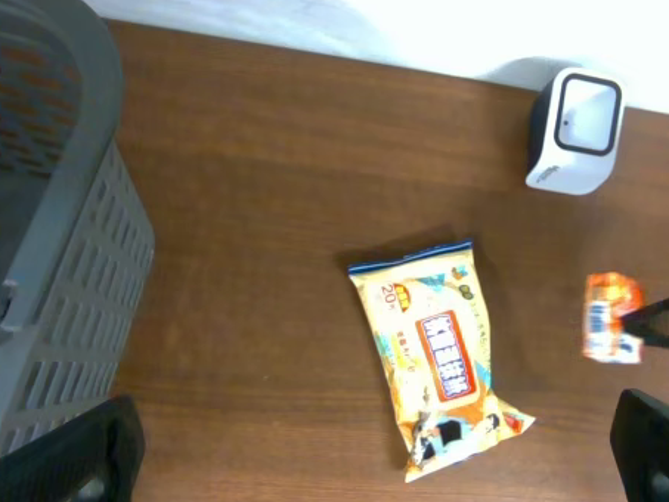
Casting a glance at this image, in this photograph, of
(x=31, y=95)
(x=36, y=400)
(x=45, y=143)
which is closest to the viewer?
(x=36, y=400)

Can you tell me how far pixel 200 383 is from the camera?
487 millimetres

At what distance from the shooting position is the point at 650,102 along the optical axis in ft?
1.984

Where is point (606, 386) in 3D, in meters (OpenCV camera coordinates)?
(0.309, 0.154, 0.514)

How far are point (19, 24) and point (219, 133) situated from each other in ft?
0.900

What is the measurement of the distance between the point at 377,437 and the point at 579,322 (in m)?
0.268

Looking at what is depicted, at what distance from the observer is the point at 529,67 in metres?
0.576

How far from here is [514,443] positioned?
492 mm

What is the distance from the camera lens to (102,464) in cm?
8.6

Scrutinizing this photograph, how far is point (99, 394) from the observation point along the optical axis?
42.1 cm

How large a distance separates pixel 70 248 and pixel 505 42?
506 mm

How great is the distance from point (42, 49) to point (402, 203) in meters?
0.361

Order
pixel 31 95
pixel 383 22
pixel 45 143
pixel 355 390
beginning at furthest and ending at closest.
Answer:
pixel 383 22 → pixel 355 390 → pixel 45 143 → pixel 31 95

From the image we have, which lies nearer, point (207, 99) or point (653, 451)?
point (653, 451)

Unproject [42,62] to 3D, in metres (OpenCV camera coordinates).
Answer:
(-0.183, -0.119, 0.320)

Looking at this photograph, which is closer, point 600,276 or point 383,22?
point 600,276

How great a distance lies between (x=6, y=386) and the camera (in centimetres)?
22.2

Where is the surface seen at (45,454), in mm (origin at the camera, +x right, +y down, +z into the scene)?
(-42, 30, 74)

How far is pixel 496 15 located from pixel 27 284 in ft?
1.657

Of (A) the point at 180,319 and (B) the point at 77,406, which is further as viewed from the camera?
(A) the point at 180,319

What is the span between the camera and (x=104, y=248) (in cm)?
34.8

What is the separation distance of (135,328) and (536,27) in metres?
0.536

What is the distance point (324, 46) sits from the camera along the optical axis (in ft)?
1.944
